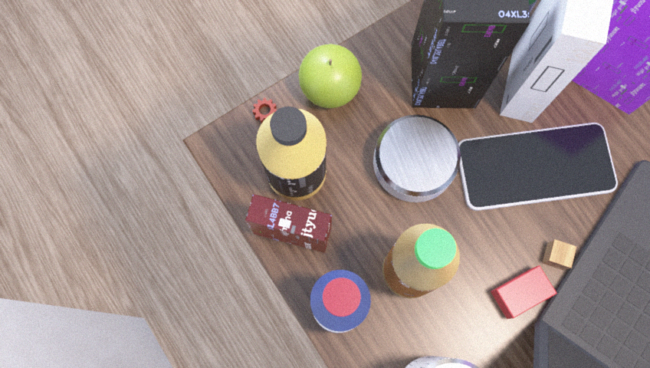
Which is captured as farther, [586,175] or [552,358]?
[586,175]

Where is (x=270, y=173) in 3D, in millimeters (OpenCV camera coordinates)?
(-50, -9, 596)

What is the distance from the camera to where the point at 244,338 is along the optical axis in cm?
143.7

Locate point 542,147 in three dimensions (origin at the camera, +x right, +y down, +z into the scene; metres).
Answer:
(0.225, -0.038, 0.677)

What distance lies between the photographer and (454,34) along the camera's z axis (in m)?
0.530

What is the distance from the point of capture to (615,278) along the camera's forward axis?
0.640 meters

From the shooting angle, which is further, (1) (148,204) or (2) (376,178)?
(1) (148,204)

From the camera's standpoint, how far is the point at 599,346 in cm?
62.5

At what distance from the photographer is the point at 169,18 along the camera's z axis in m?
1.620

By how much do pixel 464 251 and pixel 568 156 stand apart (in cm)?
14.7

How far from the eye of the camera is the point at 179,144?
1.542m

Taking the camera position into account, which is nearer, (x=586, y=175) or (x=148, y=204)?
(x=586, y=175)

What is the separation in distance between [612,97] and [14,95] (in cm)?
137.6

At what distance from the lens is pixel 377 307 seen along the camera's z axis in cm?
64.7

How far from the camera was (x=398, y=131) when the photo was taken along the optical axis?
65.3cm

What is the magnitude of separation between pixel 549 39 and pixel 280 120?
0.768ft

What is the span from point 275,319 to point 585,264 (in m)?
0.908
